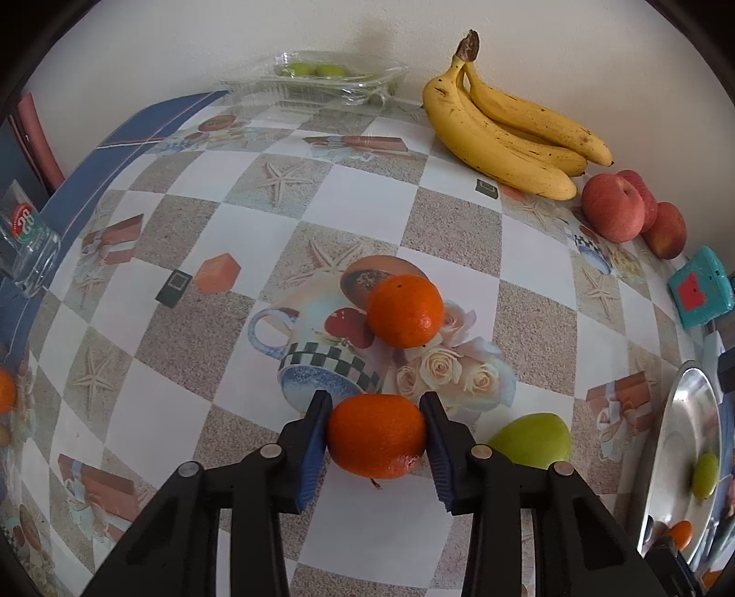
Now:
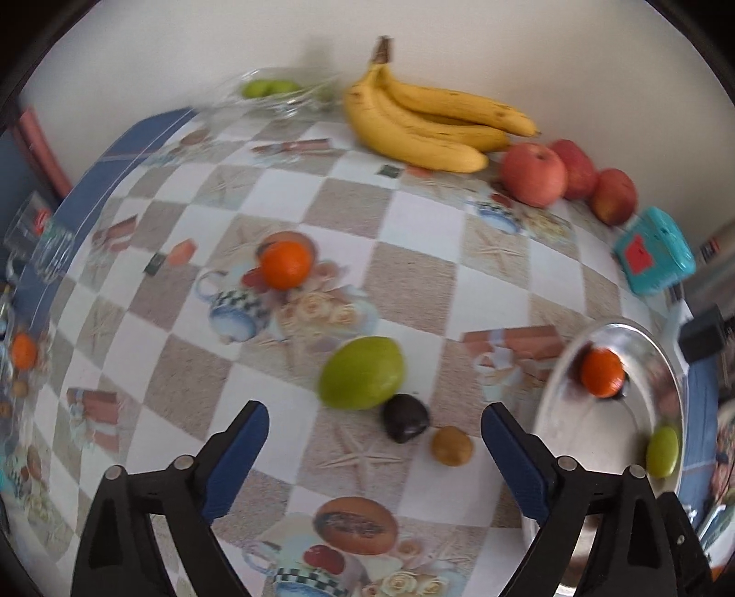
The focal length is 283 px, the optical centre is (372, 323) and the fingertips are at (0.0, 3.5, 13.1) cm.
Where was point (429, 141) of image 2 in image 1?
[528, 160]
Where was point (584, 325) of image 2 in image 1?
[659, 367]
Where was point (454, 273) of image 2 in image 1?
[574, 321]
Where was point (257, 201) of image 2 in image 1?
[328, 207]
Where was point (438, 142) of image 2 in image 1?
[536, 162]
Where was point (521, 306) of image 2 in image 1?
[623, 355]
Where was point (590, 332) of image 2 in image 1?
[678, 381]
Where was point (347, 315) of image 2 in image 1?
[484, 380]
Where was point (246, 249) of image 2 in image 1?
[325, 277]
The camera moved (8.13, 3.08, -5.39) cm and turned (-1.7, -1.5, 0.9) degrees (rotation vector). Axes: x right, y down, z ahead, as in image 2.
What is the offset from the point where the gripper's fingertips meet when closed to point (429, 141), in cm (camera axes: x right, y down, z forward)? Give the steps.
Same point in image 1: (528, 160)
Lens distortion: too large to triangulate
Depth ≈ 23.3 cm
Right of the camera ≈ 5.6 cm
Down from the camera ≈ -18.0 cm
From the fingertips = (right, down, depth) - fingertips = (5.6, -18.0, 23.3) - (0.0, 3.5, 13.1) = (5.6, -21.5, 10.2) cm
Between the fingers? no
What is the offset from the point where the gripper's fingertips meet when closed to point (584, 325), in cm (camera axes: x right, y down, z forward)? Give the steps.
Same point in image 1: (659, 367)
Lens distortion: too large to triangulate
Depth ≈ 20.2 cm
Right of the camera ≈ 19.0 cm
Down from the camera ≈ 0.2 cm
From the fingertips = (right, down, depth) - fingertips = (19.0, 0.2, 20.2) - (0.0, 3.5, 13.1) = (19.0, -3.3, 7.1) cm
Between the fingers? no
